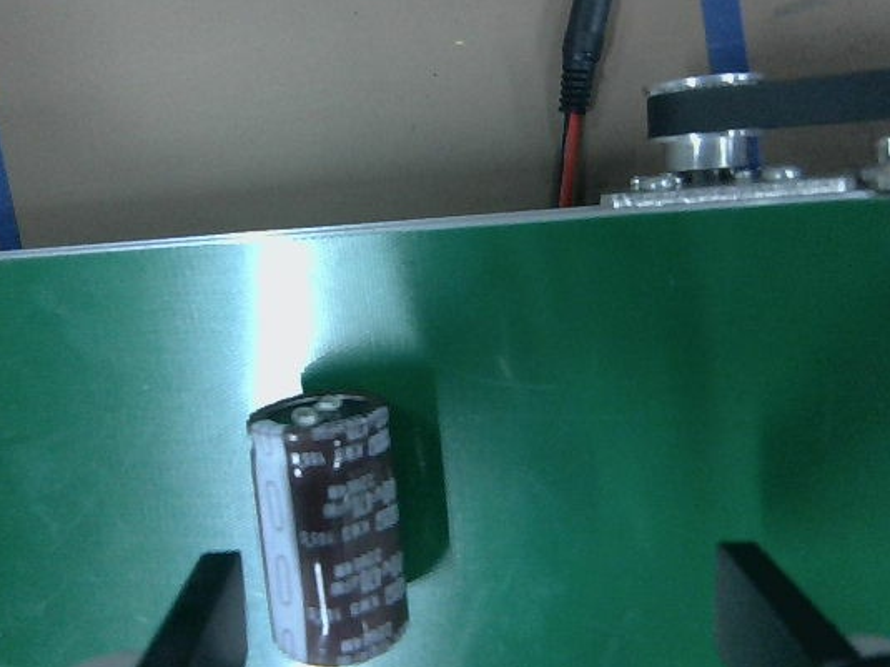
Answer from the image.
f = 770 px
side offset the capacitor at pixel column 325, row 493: 31 millimetres to the left.
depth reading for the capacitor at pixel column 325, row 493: 159 millimetres.
